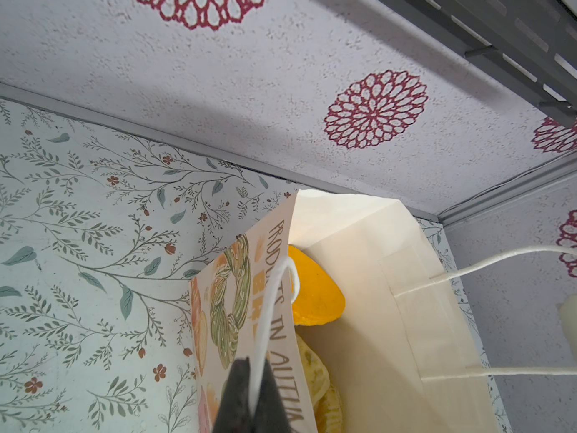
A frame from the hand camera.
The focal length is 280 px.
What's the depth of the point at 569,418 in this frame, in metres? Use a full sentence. In camera coordinates, the point at 569,418 has a depth of 0.632 metres.
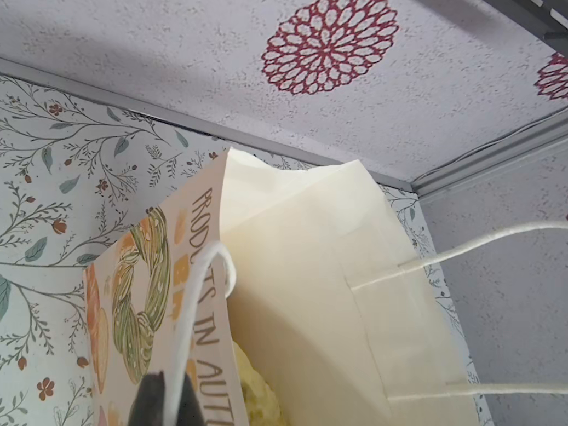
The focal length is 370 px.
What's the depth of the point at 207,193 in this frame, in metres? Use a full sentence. In camera coordinates, the point at 207,193 has a depth of 0.187 metres.
